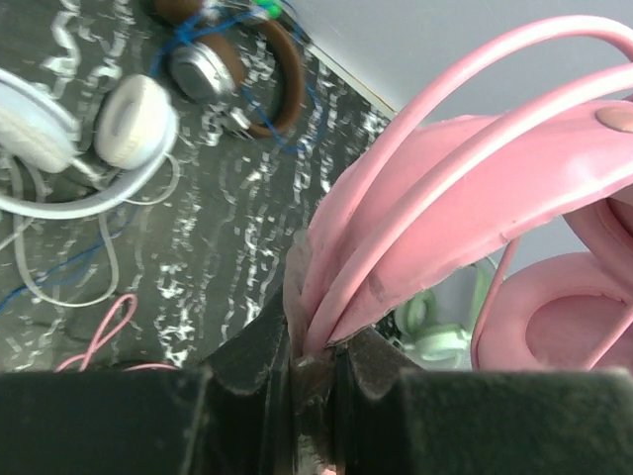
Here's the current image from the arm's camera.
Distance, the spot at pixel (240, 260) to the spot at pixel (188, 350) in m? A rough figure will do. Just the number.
0.13

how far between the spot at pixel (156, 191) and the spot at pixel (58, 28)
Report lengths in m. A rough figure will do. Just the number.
0.18

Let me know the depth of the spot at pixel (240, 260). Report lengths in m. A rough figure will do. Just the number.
0.58

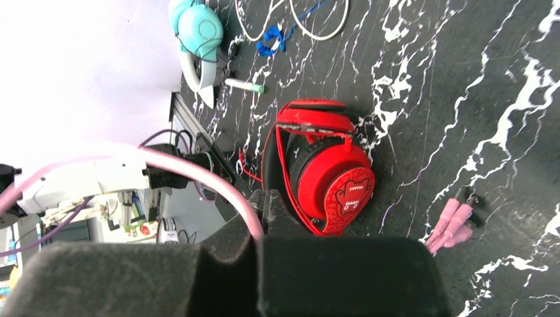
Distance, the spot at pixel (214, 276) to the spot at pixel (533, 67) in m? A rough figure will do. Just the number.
0.26

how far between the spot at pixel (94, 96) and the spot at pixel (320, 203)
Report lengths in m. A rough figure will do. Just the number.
0.70

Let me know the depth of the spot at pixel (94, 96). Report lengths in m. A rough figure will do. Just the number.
0.72

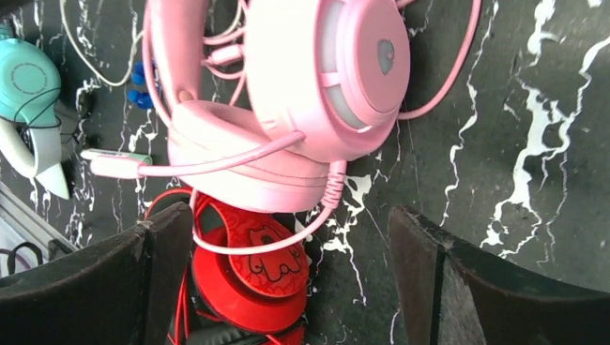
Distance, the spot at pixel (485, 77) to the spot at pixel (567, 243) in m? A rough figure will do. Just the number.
0.10

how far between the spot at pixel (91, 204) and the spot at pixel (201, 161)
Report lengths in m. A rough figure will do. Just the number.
0.35

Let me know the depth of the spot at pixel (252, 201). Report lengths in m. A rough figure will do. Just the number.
0.22

